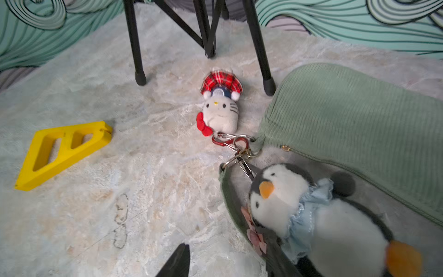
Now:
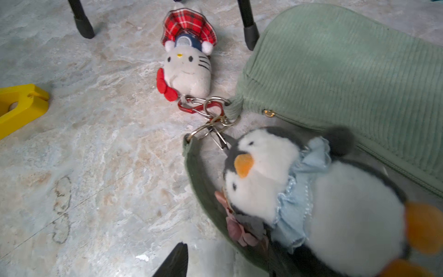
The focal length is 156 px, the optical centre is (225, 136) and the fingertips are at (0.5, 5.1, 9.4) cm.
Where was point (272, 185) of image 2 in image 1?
[286, 207]
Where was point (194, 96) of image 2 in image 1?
[225, 133]
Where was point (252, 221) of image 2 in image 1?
[268, 233]
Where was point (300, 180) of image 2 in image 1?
[307, 207]
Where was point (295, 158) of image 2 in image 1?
[305, 191]
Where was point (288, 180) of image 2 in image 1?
[298, 206]
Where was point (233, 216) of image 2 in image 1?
[254, 227]
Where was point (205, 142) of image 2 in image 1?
[234, 170]
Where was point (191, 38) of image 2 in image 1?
[224, 90]
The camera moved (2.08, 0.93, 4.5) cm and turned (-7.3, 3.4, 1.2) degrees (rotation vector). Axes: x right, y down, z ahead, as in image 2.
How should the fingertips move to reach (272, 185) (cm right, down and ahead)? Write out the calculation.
In image 1: (286, 207)
Lens distortion: small
With the camera's turn undone = (286, 207) rotated by (7.3, -3.4, -1.2) degrees = (274, 182)
Disparity in y = 182 - 185 = -3 px, too small to triangulate
Depth by eye: about 9.3 cm
Right of the camera: about 2.8 cm
Down from the camera: about 2.7 cm
From the fingertips = (right, down, depth) - fingertips = (2.8, 2.7, 9.3) - (0.5, 5.1, 9.4) = (2.3, -2.4, -0.1) cm
Would the fingertips close on that exact spot? no
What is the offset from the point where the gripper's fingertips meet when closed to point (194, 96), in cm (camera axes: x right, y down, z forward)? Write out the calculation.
In image 1: (225, 133)
Lens distortion: small
With the camera's turn undone = (225, 133) rotated by (7.3, -3.4, -1.2) degrees = (215, 113)
Disparity in x = 215 - 194 = 21 px
Pixels from centre = 215 - 225 = -10 px
Depth = (focal length * move right - pixels from centre * move ahead) / disparity = (156 * 2.08 - (-10) * 4.5) / 21 = (324.48 - (-45)) / 21 = 369.48 / 21 = 17.6 cm
Right of the camera: about -3.5 cm
Down from the camera: about -4.2 cm
From the fingertips = (right, down, depth) - fingertips = (-3.5, -4.2, 17.6) - (0.5, 5.1, 9.4) = (-4.0, -9.3, 8.2) cm
Would the fingertips close on that exact spot? no
